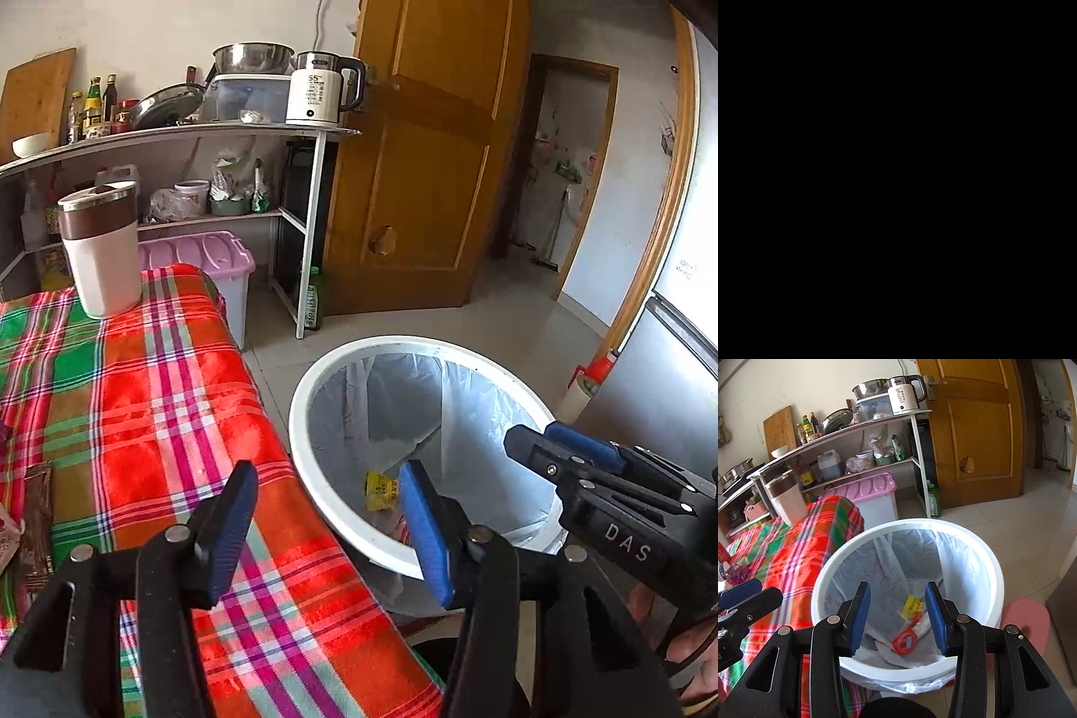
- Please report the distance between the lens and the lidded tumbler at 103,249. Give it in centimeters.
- I'd say 24.1 centimeters.
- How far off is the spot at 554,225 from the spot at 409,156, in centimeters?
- Looks like 271.0 centimeters.
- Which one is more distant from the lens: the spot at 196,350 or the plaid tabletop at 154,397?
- That's the spot at 196,350.
